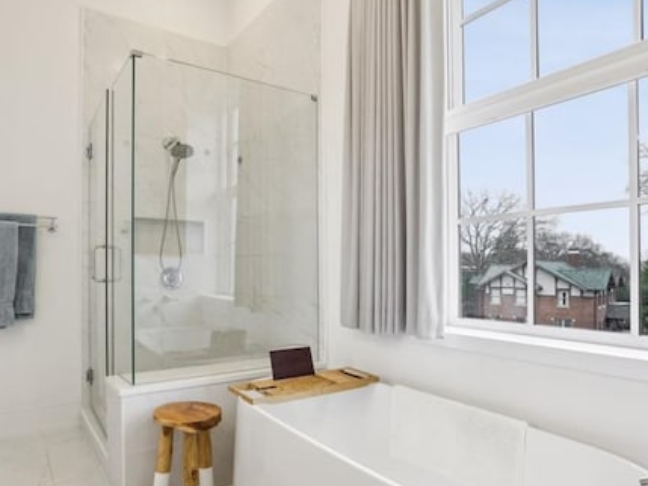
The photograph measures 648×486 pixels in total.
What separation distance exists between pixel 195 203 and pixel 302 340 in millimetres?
950

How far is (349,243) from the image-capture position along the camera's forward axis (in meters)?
2.20

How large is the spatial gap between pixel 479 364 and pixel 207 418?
1.08m

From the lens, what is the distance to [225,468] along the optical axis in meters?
2.11

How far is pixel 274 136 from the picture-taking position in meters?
2.62

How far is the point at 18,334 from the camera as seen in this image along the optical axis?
105 inches

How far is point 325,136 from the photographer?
99.9 inches

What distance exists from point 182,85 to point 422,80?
1158 mm

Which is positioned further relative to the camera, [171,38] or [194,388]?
[171,38]

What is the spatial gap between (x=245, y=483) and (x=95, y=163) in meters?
2.09

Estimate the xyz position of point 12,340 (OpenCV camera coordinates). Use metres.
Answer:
(-1.93, 0.60, 2.65)

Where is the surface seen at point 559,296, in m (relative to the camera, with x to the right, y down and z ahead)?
(0.85, 0.20, 1.78)

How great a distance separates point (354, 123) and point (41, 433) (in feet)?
8.62

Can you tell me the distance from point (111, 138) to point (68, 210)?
76 cm

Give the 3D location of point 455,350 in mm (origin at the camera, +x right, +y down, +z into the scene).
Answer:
(510, 429, 1873)

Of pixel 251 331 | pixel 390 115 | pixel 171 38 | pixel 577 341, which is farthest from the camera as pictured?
pixel 171 38

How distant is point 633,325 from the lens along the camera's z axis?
5.14 feet

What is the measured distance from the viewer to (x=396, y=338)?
2.12m

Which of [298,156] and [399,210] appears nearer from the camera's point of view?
[399,210]

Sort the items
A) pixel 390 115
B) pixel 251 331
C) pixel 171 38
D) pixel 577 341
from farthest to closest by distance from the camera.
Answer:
pixel 171 38, pixel 251 331, pixel 390 115, pixel 577 341

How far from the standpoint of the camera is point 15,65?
8.90ft

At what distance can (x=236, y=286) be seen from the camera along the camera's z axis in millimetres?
2458

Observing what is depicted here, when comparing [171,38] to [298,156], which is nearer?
[298,156]
